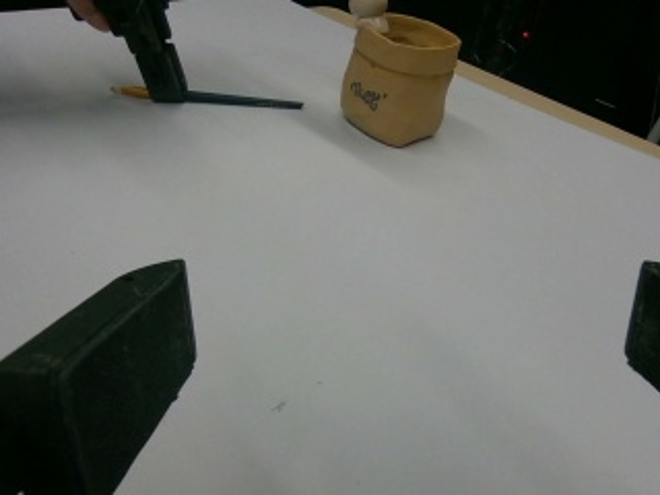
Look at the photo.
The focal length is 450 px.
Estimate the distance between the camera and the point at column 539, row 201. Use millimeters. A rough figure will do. about 305 mm
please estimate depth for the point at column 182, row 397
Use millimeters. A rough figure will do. about 181 mm
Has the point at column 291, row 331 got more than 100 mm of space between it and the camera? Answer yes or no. yes
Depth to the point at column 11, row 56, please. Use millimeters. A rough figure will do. about 408 mm
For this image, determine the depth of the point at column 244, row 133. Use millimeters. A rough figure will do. about 343 mm
